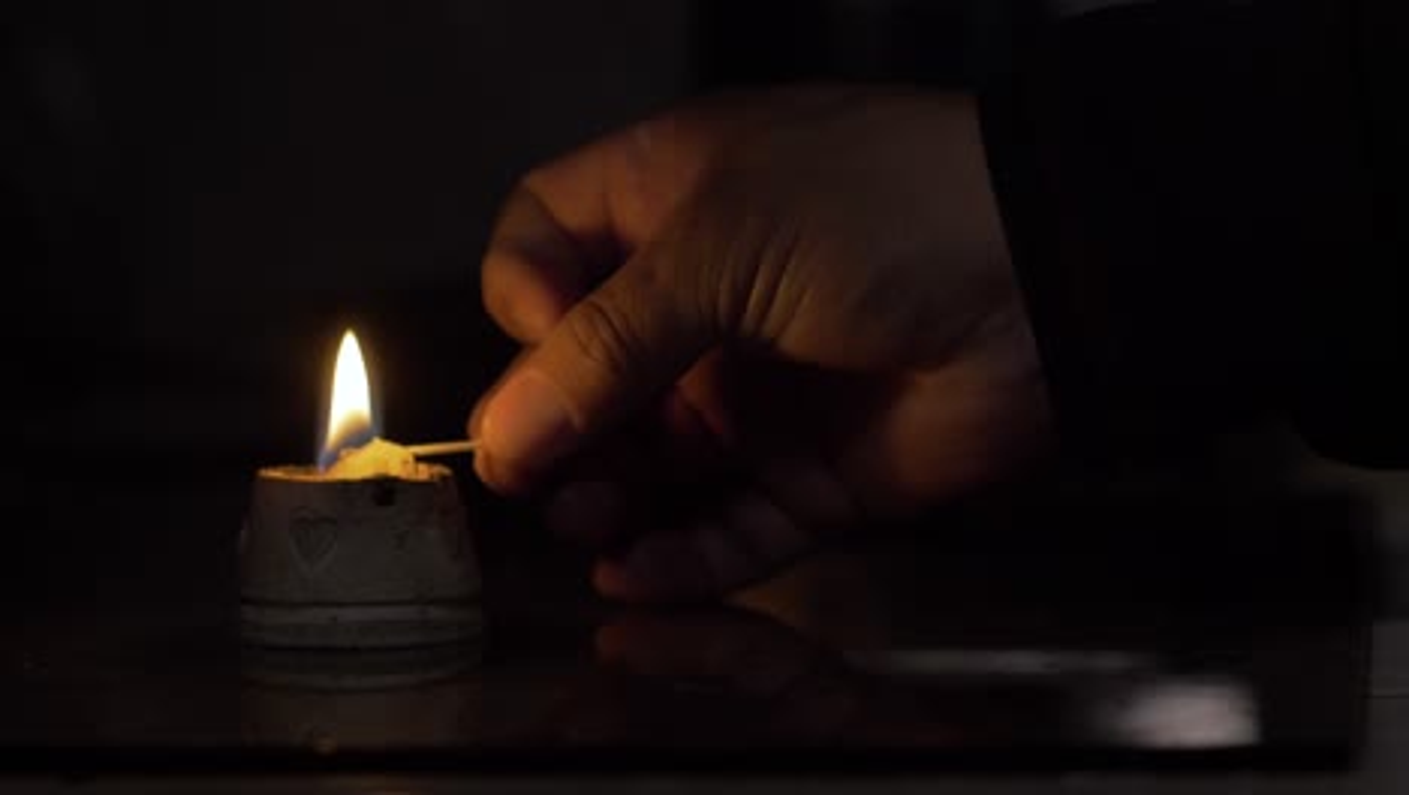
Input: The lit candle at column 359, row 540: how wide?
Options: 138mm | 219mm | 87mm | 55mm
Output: 55mm
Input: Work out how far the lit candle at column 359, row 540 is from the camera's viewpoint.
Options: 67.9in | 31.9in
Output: 31.9in
